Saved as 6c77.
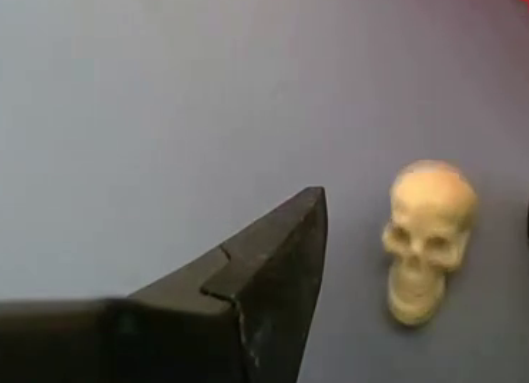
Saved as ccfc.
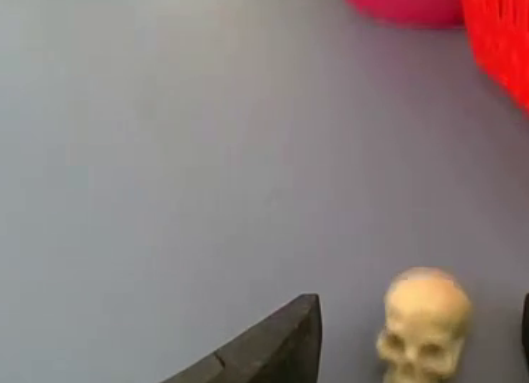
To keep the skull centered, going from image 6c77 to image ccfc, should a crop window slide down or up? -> down
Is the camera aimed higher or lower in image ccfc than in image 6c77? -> higher
